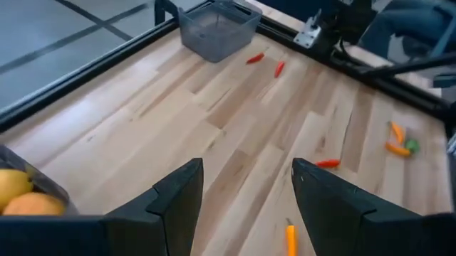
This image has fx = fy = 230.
the lemon-like fruit located at (x=16, y=185) ahead of fingertips along the gripper's pointing direction	14.7 centimetres
left or right from the jaws to the lemon-like fruit located at (x=16, y=185)	Left
EE-frame vertical error the lemon-like fruit located at (x=16, y=185)	Down: 10.7 centimetres
